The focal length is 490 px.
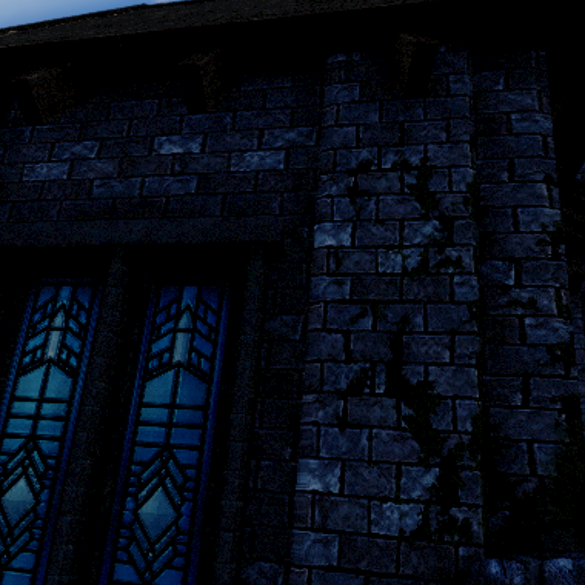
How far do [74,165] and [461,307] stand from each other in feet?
10.4

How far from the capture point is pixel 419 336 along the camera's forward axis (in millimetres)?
2831

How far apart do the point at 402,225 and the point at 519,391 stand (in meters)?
1.21

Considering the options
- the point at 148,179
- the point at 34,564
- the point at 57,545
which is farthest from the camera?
the point at 148,179

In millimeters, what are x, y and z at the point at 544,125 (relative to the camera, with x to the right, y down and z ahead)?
(1697, -1102, 3546)

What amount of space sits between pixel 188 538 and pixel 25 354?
184cm

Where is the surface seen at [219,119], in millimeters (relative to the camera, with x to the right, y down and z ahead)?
(-578, -1325, 4035)

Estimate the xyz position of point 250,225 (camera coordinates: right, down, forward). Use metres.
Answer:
(-0.29, -0.43, 3.41)

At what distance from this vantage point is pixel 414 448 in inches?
101

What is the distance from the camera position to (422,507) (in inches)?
96.2

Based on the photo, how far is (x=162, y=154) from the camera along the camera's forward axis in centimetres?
398

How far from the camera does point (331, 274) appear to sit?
3.08 metres

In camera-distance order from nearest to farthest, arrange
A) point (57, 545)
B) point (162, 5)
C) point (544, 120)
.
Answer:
point (57, 545)
point (544, 120)
point (162, 5)

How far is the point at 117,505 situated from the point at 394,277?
2.26 m

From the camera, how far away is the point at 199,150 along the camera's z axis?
3942 millimetres

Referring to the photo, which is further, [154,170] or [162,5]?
[162,5]

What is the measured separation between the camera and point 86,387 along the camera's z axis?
3123 mm

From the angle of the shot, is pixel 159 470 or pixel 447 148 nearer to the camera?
pixel 159 470

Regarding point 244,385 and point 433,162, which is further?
point 433,162

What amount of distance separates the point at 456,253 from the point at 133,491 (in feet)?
8.23

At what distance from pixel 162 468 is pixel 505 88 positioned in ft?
11.5

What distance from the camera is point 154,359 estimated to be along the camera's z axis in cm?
339

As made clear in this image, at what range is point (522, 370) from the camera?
9.36 feet
